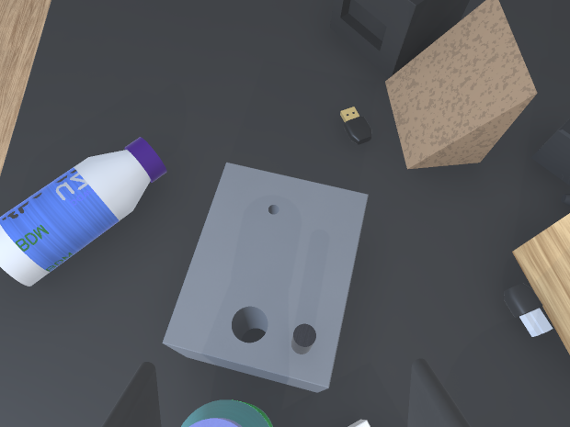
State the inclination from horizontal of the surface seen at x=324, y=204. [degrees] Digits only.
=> 0
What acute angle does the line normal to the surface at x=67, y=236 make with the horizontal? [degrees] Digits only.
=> 27
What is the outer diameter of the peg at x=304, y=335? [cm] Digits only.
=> 1
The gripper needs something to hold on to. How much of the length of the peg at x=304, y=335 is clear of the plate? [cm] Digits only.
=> 3
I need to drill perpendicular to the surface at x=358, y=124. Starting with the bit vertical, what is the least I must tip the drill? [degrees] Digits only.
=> 0
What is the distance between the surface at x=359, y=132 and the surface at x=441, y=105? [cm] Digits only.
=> 6
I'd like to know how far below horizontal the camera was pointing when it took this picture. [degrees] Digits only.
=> 64
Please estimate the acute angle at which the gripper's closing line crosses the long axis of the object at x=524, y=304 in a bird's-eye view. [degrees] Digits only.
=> 68
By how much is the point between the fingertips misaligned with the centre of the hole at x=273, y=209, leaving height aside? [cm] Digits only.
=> 10
